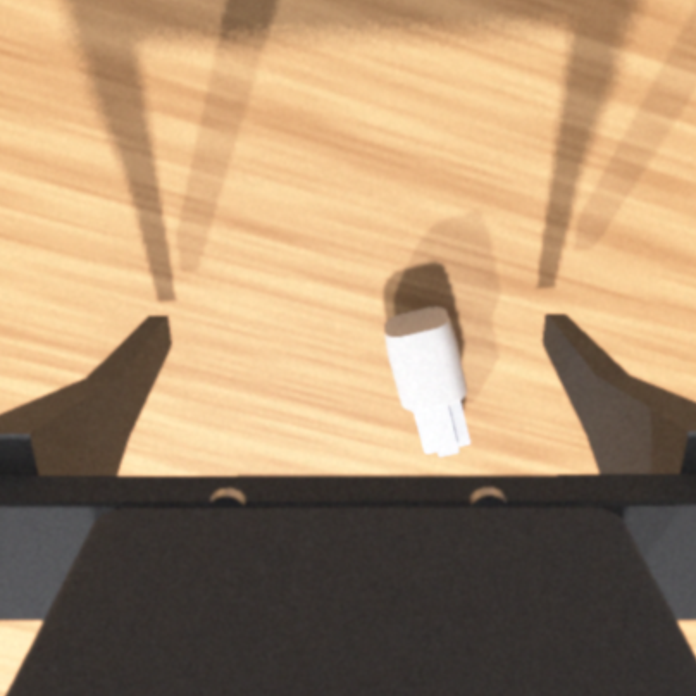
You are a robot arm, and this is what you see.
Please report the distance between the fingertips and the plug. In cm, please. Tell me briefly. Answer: About 2.1 centimetres.
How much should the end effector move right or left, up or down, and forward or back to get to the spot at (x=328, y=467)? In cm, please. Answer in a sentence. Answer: Shift 0.8 centimetres to the left, 4.8 centimetres down and 0.9 centimetres forward.
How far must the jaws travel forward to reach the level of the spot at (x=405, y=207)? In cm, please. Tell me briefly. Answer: The spot at (x=405, y=207): 0.9 centimetres.
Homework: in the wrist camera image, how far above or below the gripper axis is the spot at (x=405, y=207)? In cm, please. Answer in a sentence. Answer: Go 2.8 centimetres up.
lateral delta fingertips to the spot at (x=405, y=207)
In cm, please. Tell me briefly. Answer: Around 1.1 centimetres to the right.
